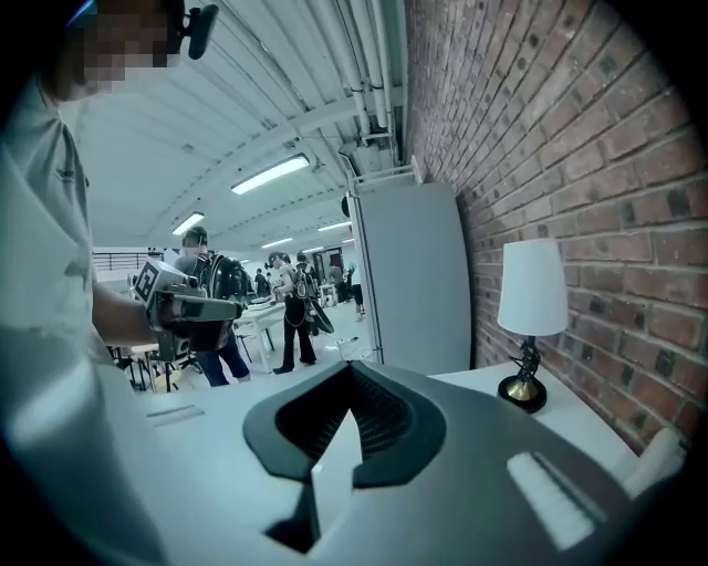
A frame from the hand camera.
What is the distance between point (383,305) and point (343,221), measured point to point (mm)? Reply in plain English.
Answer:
distance from point (383,305) to point (343,221) is roughly 3100 mm
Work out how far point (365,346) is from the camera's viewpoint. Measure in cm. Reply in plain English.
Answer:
In this image, the depth of point (365,346) is roughly 235.8 cm.
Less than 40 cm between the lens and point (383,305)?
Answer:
No
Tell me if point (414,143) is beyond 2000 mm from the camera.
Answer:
No
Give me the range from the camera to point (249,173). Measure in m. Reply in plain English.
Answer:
The range from the camera to point (249,173) is 2.131 m.
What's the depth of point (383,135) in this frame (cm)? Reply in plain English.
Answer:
Looking through the camera, point (383,135) is about 145.0 cm away.
